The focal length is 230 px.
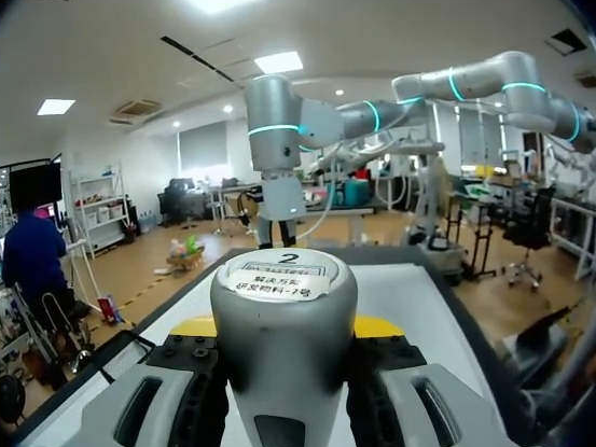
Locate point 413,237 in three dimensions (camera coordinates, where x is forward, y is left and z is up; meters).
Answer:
(2.140, -1.188, -0.149)

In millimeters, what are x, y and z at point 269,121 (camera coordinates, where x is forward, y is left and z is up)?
(380, 50, 184)

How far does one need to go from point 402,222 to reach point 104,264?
5.056 m

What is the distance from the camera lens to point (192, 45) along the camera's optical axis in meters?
1.777

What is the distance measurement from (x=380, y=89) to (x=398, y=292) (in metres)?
4.495

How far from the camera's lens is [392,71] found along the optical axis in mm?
3001

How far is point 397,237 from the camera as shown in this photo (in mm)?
2931

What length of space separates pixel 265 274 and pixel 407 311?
41.1 centimetres

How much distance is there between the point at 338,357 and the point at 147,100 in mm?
4406

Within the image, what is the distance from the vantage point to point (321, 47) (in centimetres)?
232.9

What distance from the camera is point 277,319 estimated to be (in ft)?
0.201

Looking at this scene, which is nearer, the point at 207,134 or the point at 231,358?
the point at 231,358

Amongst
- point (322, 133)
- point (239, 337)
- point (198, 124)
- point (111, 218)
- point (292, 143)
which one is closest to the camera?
point (239, 337)

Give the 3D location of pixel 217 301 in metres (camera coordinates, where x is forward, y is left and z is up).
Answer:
(0.070, 0.027, -0.026)

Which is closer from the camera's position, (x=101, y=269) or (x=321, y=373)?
(x=321, y=373)

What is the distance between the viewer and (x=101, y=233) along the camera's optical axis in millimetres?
3290

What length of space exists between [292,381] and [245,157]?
549.4 centimetres

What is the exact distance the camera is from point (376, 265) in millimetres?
602

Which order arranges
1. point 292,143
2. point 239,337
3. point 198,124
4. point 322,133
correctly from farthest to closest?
1. point 198,124
2. point 322,133
3. point 292,143
4. point 239,337

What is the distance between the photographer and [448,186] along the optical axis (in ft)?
6.870

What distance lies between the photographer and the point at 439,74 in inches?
17.20

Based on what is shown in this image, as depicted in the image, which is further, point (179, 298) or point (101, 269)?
point (101, 269)

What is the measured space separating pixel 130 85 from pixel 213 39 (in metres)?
1.510
